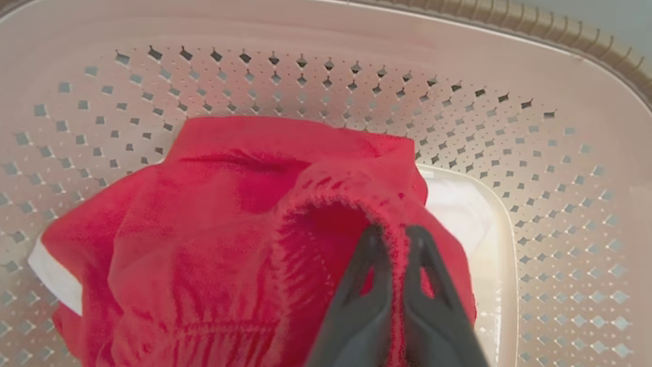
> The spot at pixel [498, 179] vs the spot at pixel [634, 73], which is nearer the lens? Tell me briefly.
The spot at pixel [634, 73] is closer.
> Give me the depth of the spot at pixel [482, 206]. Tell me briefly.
The depth is 25.3 cm.
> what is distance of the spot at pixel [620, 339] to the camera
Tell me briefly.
Maybe 16.1 cm.
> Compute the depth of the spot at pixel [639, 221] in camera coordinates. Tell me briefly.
I'd say 16.2 cm.
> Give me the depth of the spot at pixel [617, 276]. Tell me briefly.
Approximately 16.8 cm.
